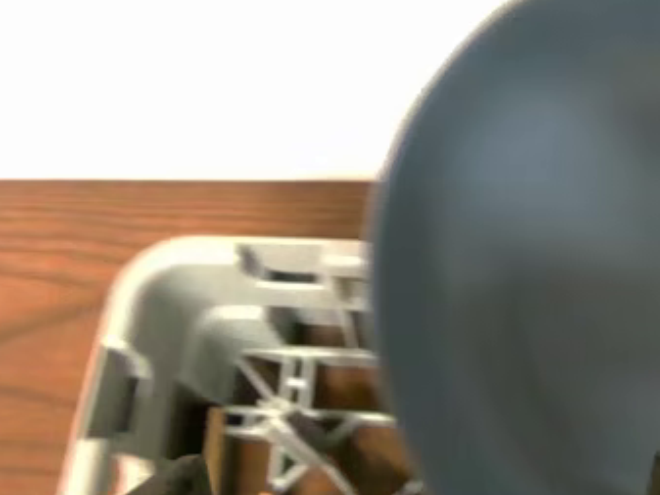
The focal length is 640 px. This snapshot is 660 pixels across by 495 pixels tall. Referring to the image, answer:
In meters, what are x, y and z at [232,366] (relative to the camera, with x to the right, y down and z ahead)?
(-0.043, 0.054, 0.290)

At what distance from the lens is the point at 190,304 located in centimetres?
24.6

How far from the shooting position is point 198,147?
0.330m

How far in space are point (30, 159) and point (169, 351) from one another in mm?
171

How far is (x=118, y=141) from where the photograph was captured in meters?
0.333

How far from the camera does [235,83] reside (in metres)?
0.283

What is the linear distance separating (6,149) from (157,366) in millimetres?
180

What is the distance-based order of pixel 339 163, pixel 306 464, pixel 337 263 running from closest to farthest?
pixel 337 263 < pixel 306 464 < pixel 339 163

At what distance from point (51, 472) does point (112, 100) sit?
0.171m

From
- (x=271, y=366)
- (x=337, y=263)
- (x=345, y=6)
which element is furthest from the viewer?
(x=271, y=366)

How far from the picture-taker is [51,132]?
33.0 cm

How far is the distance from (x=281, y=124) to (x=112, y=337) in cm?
13.3

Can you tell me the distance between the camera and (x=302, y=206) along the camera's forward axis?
345 mm

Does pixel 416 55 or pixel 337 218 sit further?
pixel 337 218

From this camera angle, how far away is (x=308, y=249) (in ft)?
0.727

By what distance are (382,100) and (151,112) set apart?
0.108 meters

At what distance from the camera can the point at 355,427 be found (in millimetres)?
279

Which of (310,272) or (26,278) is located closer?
(310,272)

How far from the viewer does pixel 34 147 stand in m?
0.345

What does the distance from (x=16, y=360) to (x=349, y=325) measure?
0.176 metres

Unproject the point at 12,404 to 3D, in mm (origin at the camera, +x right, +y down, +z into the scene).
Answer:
(-149, 75, 320)

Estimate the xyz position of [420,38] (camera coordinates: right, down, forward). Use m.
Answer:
(0.035, -0.081, 0.246)

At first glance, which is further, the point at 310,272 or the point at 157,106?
the point at 157,106
